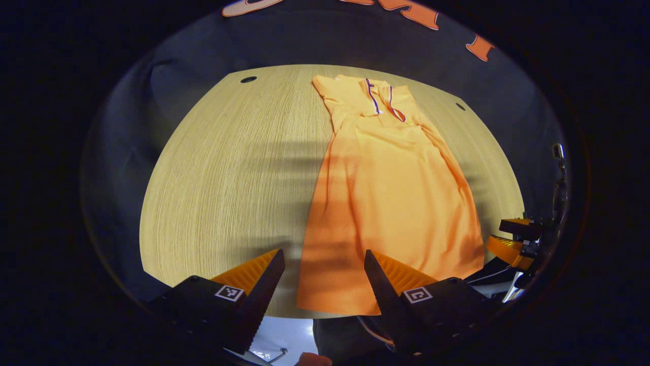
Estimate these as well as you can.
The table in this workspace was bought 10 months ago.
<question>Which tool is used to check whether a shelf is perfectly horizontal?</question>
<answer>A spirit level</answer>
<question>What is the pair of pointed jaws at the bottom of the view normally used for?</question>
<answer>Gripping and picking up objects</answer>
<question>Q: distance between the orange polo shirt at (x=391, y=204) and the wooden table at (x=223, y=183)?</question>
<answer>24.7 cm</answer>
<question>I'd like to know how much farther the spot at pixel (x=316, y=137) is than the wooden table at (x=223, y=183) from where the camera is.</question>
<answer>5.2 cm</answer>
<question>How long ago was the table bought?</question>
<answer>It was bought 10 months ago.</answer>
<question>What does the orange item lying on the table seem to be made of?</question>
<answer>It seems to be made of fabric.</answer>
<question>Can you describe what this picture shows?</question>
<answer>A wide-angle view past two black and orange gripper fingers shows an orange garment laid out on a light wood-grain table with dark surroundings.</answer>
